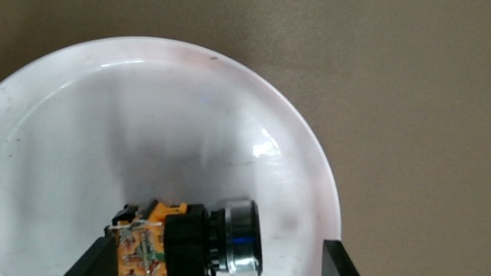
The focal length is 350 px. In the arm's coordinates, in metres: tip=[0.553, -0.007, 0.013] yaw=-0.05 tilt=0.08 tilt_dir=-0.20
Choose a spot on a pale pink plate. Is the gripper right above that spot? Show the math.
Pale pink plate: at (136, 120)
Spot straight below the gripper: (223, 248)
Offset right in the image ≈ -0.040 m
Offset up in the image ≈ 0.059 m
Image right, in the arm's axes = (cos(yaw), sin(yaw)) = (cos(-0.05), sin(-0.05)) = (0.999, -0.050)
Image up, in the arm's axes = (-sin(yaw), cos(yaw)) = (0.050, 0.999)
Move = offset right · image right + offset up · image up = -0.040 · (0.999, -0.050) + 0.059 · (0.050, 0.999) = (-0.037, 0.061) m
New position = tip + move = (0.553, -0.007) + (-0.037, 0.061) = (0.516, 0.054) m
Distance to move = √((-0.037)² + 0.061²) = 0.071 m
Lined up (within 0.02 m)? 0.071 ≥ 0.02, so no
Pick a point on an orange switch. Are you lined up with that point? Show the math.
Orange switch: at (185, 250)
Spot straight below the gripper: (223, 248)
Offset right in the image ≈ -0.017 m
Offset up in the image ≈ 0.005 m
Image right, in the arm's axes = (cos(yaw), sin(yaw)) = (cos(-0.05), sin(-0.05)) = (0.999, -0.050)
Image up, in the arm's axes = (-sin(yaw), cos(yaw)) = (0.050, 0.999)
Move = offset right · image right + offset up · image up = -0.017 · (0.999, -0.050) + 0.005 · (0.050, 0.999) = (-0.017, 0.006) m
New position = tip + move = (0.553, -0.007) + (-0.017, 0.006) = (0.536, -0.001) m
Distance to move = √((-0.017)² + 0.006²) = 0.018 m
Lined up (within 0.02 m)? 0.018 < 0.02, so yes
